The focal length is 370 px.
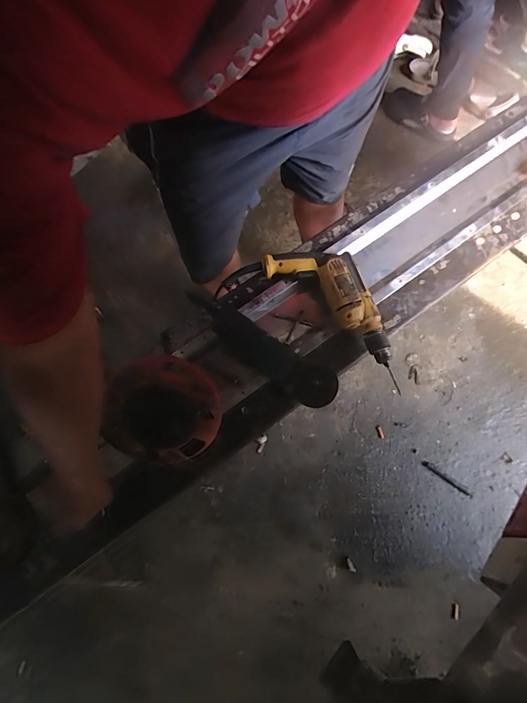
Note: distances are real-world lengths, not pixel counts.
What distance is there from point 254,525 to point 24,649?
2.141 ft

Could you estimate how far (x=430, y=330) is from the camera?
4.051 ft

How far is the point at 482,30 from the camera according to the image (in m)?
1.077

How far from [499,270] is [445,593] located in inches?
41.15

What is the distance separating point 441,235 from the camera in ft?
2.613

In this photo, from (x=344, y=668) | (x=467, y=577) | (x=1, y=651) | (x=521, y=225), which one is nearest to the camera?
(x=344, y=668)

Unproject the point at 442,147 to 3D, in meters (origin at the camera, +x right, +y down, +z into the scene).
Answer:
(0.696, -0.794, 1.434)

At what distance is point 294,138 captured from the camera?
0.608 meters

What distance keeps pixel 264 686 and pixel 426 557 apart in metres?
0.557

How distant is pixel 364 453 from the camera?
3.750 ft

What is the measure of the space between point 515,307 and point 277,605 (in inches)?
47.72

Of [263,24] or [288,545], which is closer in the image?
[263,24]

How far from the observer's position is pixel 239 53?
0.268 m

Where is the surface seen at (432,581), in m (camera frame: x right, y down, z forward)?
(0.475, 0.648, 1.037)

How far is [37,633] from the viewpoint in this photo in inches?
38.53

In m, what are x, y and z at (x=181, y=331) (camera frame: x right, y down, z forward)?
(-0.164, -0.039, 0.739)

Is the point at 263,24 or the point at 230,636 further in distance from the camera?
the point at 230,636

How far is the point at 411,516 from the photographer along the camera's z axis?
3.570 ft

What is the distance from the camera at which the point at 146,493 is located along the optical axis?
0.630 meters

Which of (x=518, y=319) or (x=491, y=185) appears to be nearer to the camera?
(x=491, y=185)

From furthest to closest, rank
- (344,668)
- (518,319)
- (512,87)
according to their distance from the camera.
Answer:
(512,87)
(518,319)
(344,668)

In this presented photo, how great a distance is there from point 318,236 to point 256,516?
2.641ft

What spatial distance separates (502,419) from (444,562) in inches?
18.49
